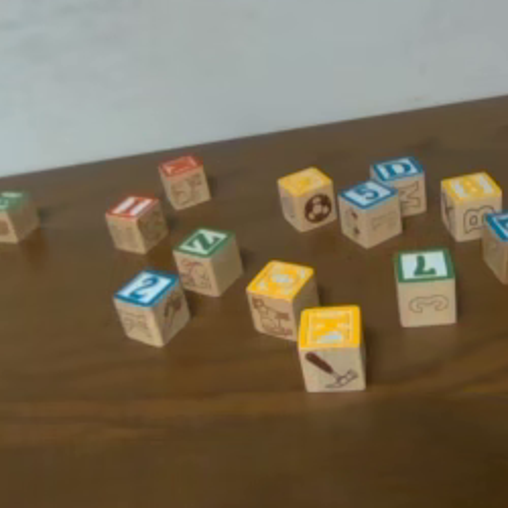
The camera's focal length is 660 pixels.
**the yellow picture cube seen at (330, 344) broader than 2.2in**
no

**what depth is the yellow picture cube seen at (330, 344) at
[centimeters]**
~31.8cm

